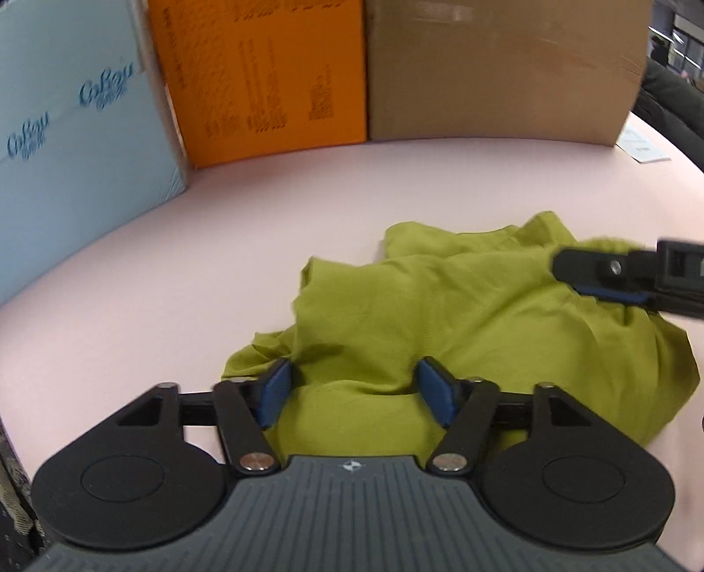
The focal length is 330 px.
what depth is the brown cardboard box at column 497, row 71 at
Round it.
=> About 25 cm.
please estimate depth for pixel column 245, row 126
Round it.
=> About 28 cm.
Need to know if the olive-green garment at column 440, row 317 is further from the camera than the pink table at column 220, row 247. Return a boolean.
=> False
How far is the brown cardboard box at column 497, row 71 located from the olive-green garment at column 440, row 317? Round it.
=> About 26 cm.
Are the camera and pixel column 413, row 298 more than 7 cm apart? Return a boolean.
=> True
depth check: pixel column 373, row 416 vs pixel column 483, row 106, which is farther
=> Pixel column 483, row 106.
Pixel column 450, row 221 — depth? Round it.
=> About 26 cm.
Where along the depth axis is pixel column 417, row 493, counting from the camera? Round it.
=> About 5 cm.
